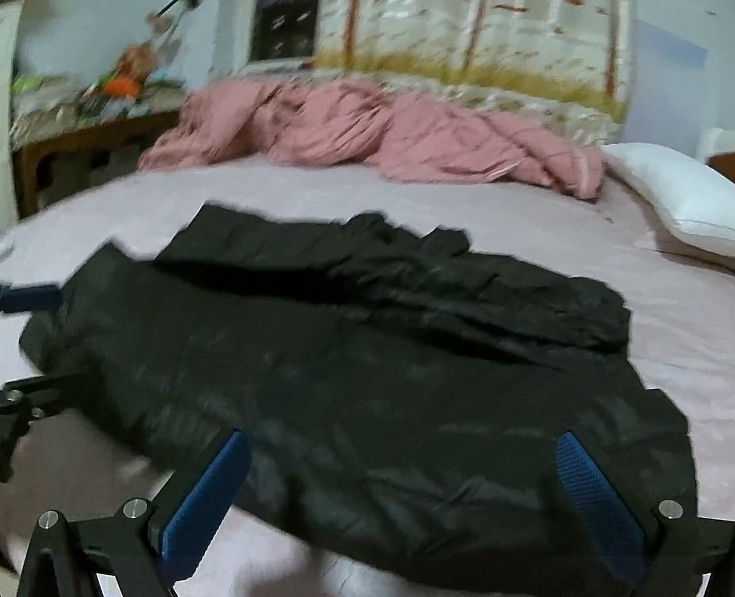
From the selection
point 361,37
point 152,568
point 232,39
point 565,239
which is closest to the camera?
point 152,568

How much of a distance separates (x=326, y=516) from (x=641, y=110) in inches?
60.07

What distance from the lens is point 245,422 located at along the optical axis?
0.589 feet

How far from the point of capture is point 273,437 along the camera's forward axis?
0.17 m

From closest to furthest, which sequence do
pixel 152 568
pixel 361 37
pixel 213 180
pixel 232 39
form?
pixel 152 568
pixel 213 180
pixel 361 37
pixel 232 39

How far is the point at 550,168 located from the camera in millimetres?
1006

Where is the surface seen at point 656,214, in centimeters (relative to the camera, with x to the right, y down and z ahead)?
(72.5, -23.1, 71.0)

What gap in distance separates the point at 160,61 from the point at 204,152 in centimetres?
107.1

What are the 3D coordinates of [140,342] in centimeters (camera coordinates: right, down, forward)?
(-15.9, 2.8, 22.0)

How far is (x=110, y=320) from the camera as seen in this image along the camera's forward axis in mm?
234

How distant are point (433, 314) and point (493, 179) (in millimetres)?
867

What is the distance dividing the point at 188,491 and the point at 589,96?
1.40 metres

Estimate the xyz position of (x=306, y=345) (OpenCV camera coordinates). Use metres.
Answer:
(-0.040, 0.031, 0.238)

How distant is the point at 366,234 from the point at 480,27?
1117 mm

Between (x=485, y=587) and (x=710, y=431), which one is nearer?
(x=485, y=587)

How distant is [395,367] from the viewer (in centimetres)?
23.0

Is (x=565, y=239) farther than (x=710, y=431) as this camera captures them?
Yes

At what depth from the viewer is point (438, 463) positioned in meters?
0.16

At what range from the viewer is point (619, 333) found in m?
0.26

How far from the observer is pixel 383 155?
1.05 m

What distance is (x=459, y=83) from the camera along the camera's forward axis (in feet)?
3.76

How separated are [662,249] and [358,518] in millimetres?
893

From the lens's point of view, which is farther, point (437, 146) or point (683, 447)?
point (437, 146)
